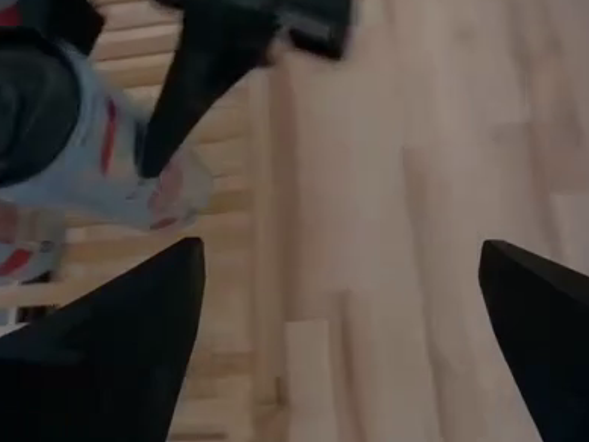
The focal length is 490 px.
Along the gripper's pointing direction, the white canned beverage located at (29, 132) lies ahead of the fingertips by 1.9in.
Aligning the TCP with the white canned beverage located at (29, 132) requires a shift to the left.
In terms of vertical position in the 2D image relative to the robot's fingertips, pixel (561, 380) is further down.
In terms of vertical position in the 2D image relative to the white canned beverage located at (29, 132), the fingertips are further down.
